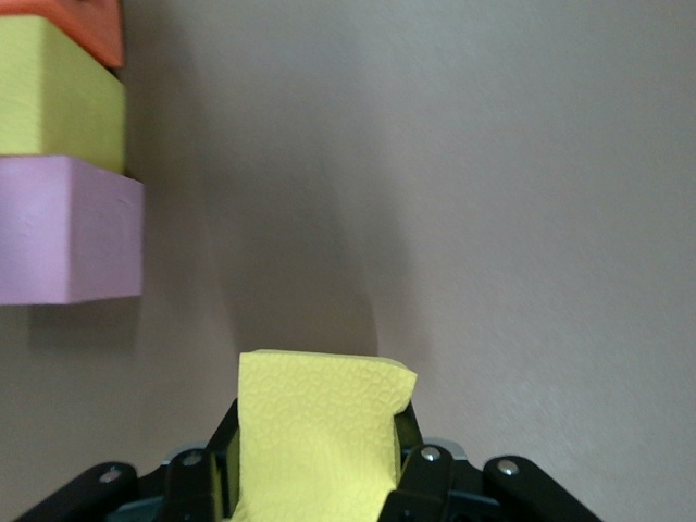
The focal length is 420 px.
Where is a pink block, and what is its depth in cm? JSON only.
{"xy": [71, 214], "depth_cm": 17.5}
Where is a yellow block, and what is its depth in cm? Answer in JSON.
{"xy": [318, 440], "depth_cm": 13.1}
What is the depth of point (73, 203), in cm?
17.5
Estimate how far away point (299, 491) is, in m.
0.127
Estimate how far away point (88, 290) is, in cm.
18.4
